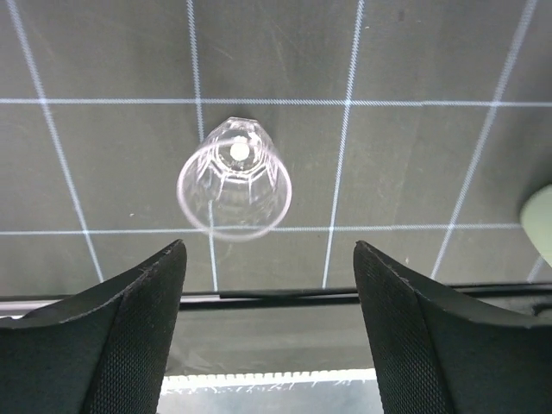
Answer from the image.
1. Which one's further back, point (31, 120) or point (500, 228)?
point (500, 228)
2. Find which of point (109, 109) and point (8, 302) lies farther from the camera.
point (8, 302)
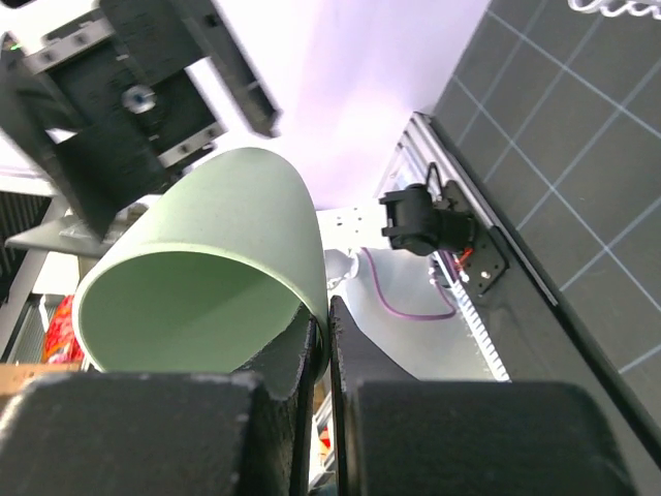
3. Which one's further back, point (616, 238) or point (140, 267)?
point (616, 238)
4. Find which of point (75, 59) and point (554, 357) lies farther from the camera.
point (554, 357)
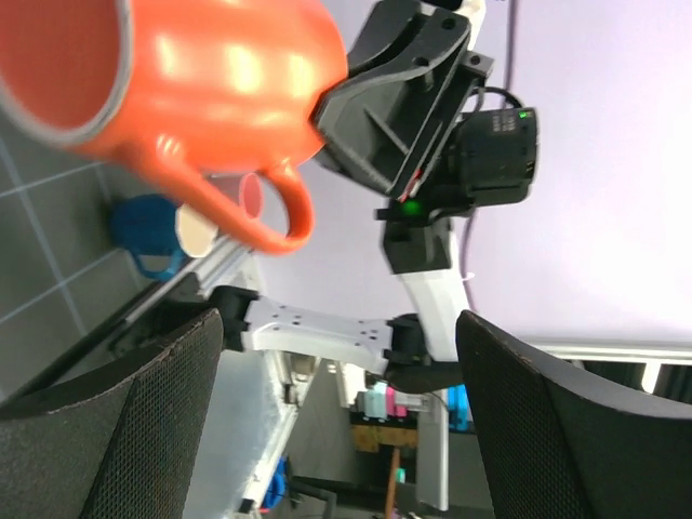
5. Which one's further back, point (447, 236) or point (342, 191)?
point (342, 191)
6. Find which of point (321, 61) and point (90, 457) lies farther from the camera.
point (321, 61)
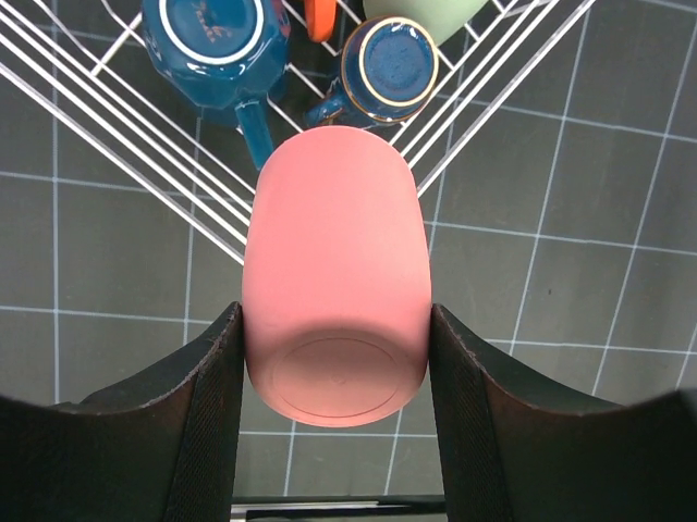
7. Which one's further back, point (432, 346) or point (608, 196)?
point (608, 196)
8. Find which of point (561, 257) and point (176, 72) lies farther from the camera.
point (561, 257)
